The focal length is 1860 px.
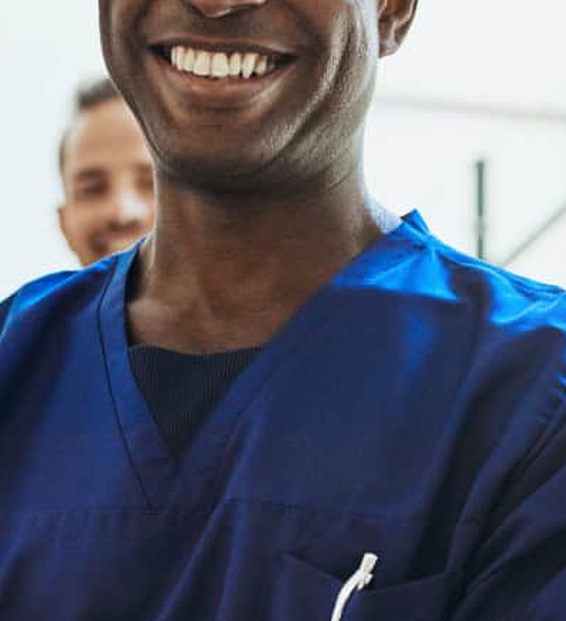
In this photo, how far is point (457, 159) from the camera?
14.3 feet

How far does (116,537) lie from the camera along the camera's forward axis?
1072 millimetres

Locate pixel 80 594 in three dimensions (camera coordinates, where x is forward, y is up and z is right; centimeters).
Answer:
(106, -16, -12)

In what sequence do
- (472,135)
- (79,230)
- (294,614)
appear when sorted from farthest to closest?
(472,135)
(79,230)
(294,614)

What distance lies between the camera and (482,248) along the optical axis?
13.0 ft

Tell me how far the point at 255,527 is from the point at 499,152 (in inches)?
135

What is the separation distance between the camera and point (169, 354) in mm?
1154

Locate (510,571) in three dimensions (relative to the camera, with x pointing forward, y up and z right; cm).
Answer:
(101, -14, 12)

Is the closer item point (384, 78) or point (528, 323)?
point (528, 323)

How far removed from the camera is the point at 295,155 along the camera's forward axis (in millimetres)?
1103

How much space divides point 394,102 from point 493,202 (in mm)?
427

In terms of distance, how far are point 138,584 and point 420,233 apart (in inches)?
11.8

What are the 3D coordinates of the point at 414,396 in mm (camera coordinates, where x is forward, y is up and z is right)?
(1076, -50, 76)

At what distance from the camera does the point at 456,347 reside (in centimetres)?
110

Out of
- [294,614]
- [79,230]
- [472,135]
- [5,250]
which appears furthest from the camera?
[472,135]

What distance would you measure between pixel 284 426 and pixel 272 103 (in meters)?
0.19

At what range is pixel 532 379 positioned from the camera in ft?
3.47

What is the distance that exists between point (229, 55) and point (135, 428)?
23 centimetres

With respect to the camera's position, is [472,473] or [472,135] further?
[472,135]

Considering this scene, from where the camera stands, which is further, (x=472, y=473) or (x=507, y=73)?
(x=507, y=73)

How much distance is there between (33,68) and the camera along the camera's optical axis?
381cm

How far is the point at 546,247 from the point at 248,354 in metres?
3.08

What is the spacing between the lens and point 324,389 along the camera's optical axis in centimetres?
109
